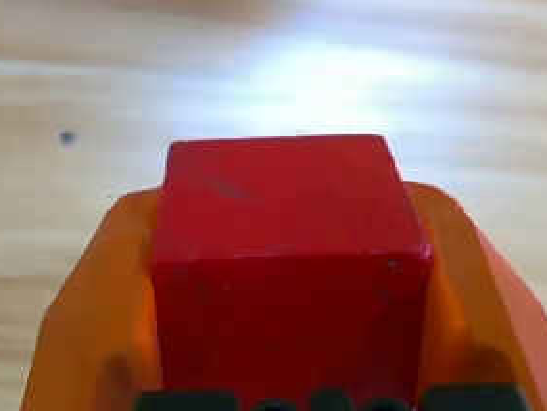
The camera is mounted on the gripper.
Identify the one closer to the camera: the spot at pixel (413, 100) or the spot at pixel (231, 145).
a: the spot at pixel (231, 145)
b: the spot at pixel (413, 100)
Answer: a
Identify the one closer to the camera: the spot at pixel (8, 358) or the spot at pixel (503, 396).
a: the spot at pixel (503, 396)
b: the spot at pixel (8, 358)
Answer: a
What distance separates the spot at pixel (304, 118) from the camera?
a: 401 mm
b: 1046 mm
c: 648 mm
d: 248 mm
Answer: d
